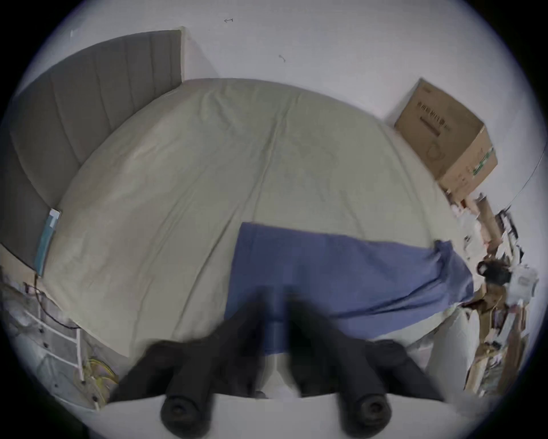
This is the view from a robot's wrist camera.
Tell me by how much the surface at 231,87 is farther from the camera than the surface at 292,319. A rough figure will do.
around 49 centimetres
The surface at 200,298 to the surface at 292,319, how far? A rough figure will do.
around 14 centimetres
From where the camera is, is the surface at 187,275 the more distant one compared to the surface at 186,88?
no
Check whether the distance from the camera to the surface at 200,298 exceeds 30 centimetres.
no
For this image, is the surface at 317,236 less than 50 centimetres away from the camera?
yes
distance from camera to the surface at 291,264? A rough figure will do.
around 21 centimetres
